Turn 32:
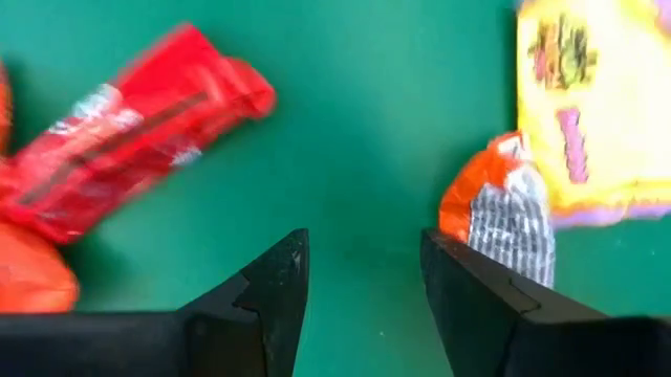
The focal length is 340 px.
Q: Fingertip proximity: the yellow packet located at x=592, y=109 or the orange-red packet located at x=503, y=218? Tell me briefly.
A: That would be the orange-red packet.
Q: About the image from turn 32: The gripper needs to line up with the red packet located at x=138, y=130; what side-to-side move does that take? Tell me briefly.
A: About 2.7 inches to the left, I think.
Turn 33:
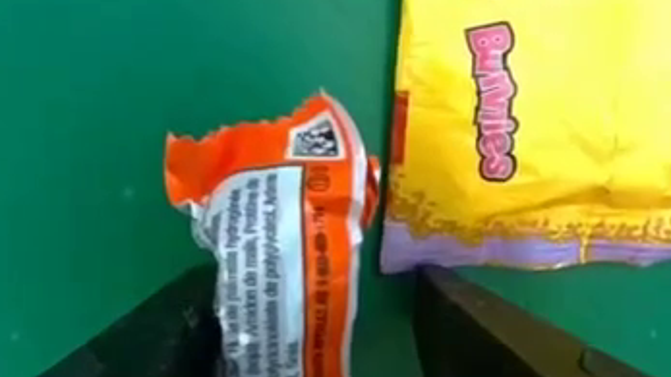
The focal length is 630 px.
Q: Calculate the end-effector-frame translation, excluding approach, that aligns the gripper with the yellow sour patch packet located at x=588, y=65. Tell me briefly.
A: Go 1.6 inches to the right and 1.6 inches up.
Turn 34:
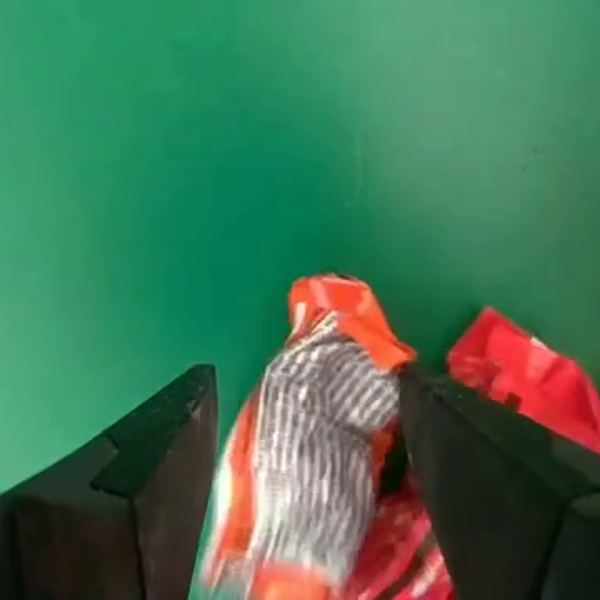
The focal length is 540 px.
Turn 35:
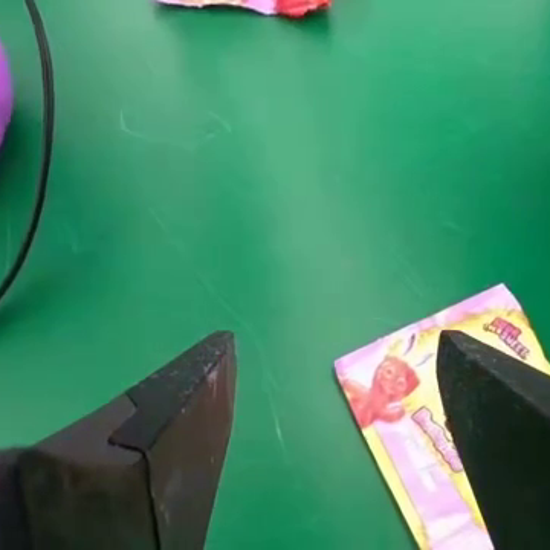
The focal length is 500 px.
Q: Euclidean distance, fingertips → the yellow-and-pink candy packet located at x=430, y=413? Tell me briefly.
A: roughly 3.7 inches
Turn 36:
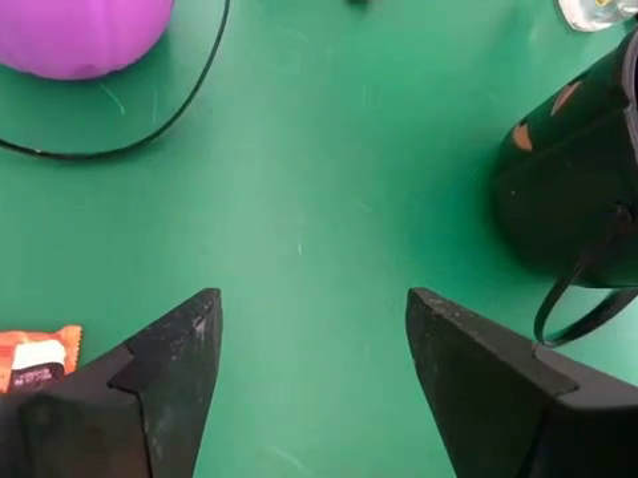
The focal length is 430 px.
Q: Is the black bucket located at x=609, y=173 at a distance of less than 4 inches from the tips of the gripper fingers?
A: no
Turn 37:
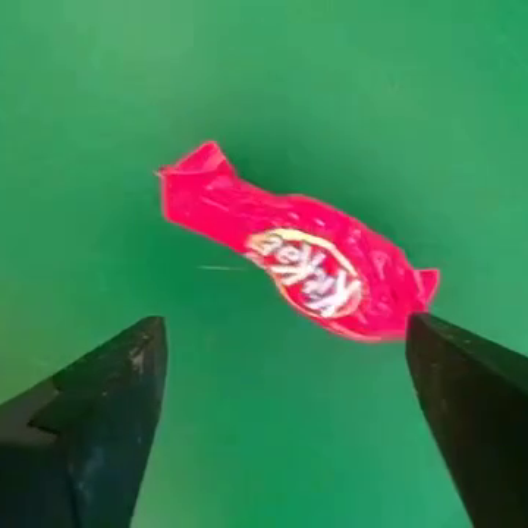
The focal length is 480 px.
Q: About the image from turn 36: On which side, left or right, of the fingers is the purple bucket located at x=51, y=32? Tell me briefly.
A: I'm going with left.
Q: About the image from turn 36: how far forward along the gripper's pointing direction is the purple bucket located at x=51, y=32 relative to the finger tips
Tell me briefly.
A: Around 6.1 inches forward.
